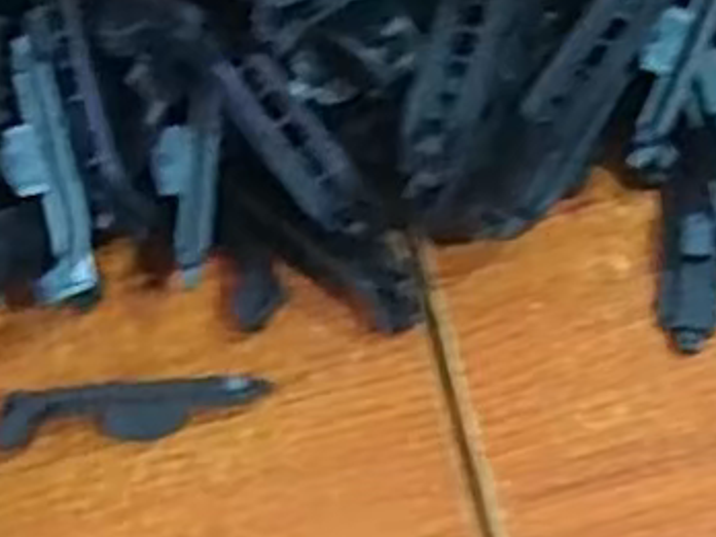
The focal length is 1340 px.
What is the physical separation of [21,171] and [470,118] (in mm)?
127

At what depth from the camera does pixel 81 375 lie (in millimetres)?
399

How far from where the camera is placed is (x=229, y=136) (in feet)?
1.247

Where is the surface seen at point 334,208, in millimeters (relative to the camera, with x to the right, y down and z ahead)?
(-6, -17, 378)

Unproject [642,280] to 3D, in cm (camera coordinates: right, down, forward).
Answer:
(8.3, 0.4, 38.2)

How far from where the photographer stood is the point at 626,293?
382 millimetres

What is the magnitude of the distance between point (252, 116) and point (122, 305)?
0.074m

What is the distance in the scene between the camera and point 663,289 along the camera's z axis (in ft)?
1.236

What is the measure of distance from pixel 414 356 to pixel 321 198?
0.053 metres

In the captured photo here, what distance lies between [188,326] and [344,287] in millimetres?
49

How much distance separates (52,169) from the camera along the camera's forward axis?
1.249 ft

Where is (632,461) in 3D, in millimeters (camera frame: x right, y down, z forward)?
(75, 53, 362)

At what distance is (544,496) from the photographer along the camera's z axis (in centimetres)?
36.1

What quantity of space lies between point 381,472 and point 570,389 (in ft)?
0.188

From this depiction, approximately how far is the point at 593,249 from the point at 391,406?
75 millimetres

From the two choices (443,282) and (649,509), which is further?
(443,282)

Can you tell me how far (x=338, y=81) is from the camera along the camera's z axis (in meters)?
0.358

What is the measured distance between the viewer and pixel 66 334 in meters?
0.407

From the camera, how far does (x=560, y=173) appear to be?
371 millimetres
